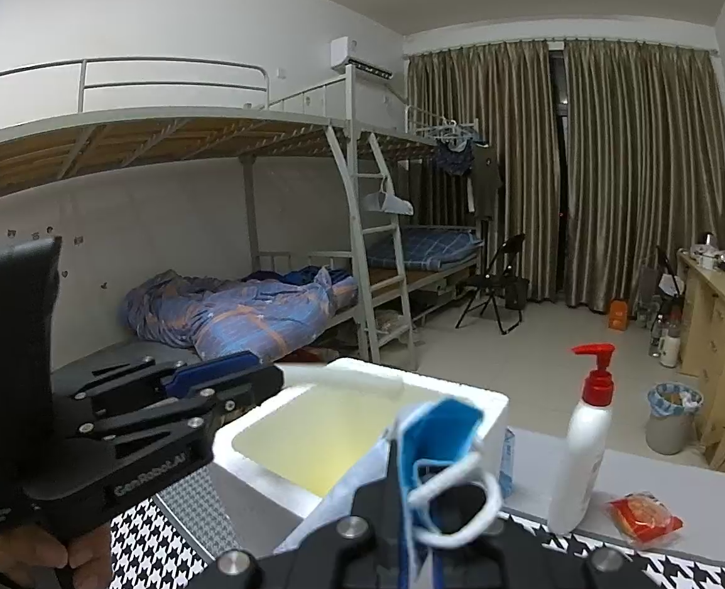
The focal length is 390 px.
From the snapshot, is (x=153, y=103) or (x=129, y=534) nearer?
(x=129, y=534)

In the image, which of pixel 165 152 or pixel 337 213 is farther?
pixel 337 213

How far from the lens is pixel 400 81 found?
3.234 metres

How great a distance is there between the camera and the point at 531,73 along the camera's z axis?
2598mm

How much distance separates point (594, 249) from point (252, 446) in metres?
3.099

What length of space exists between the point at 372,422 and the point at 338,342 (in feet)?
6.402

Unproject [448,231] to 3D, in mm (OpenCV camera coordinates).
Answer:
(708, -542, 3172)

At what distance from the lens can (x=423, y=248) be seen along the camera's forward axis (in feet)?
9.526

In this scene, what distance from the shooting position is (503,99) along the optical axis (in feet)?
9.199

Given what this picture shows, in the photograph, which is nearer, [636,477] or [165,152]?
[636,477]

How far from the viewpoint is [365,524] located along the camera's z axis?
7.7cm

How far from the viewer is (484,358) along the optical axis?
211.1 centimetres

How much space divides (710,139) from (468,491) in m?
3.280

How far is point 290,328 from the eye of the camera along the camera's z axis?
1389mm

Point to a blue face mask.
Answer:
[438, 458]

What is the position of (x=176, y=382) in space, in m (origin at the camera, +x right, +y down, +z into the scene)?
(-0.103, 0.044, 0.188)

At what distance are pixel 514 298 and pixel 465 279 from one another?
43.9cm

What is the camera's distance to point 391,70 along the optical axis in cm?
312.3
